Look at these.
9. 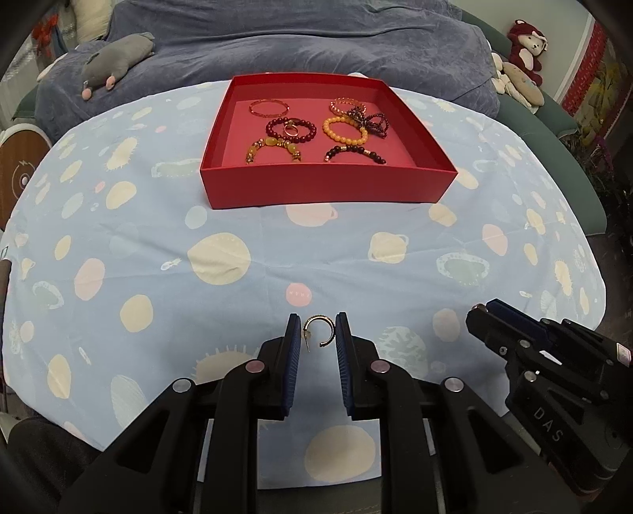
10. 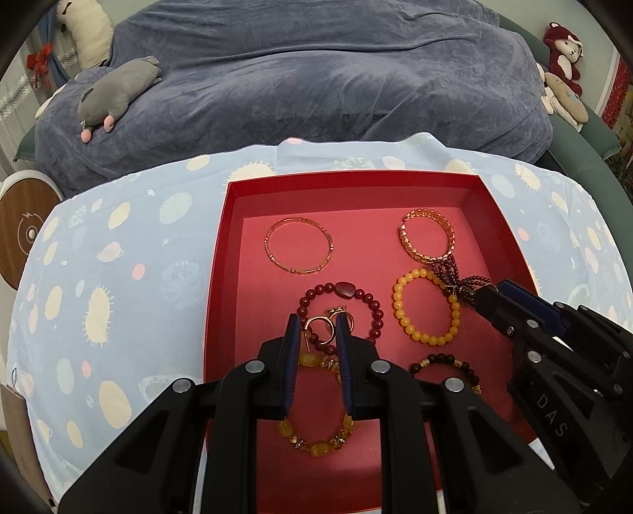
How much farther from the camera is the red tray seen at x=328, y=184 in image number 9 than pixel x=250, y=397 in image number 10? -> 14.2 centimetres.
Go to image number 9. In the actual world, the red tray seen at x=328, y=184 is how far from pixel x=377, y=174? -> 4.4 centimetres.
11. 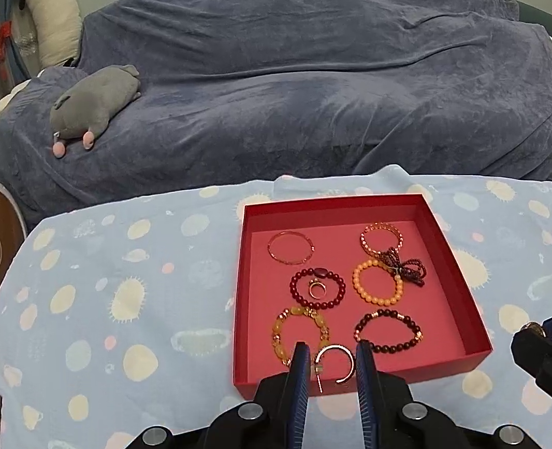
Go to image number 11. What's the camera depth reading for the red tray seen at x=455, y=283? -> 30.7 centimetres.
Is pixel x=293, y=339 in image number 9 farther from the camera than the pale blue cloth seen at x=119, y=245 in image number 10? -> No.
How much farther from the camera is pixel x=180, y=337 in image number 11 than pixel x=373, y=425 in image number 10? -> 19.8 centimetres.
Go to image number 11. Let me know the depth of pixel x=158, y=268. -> 42.0 centimetres.
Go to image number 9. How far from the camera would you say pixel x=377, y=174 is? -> 20.0 centimetres.
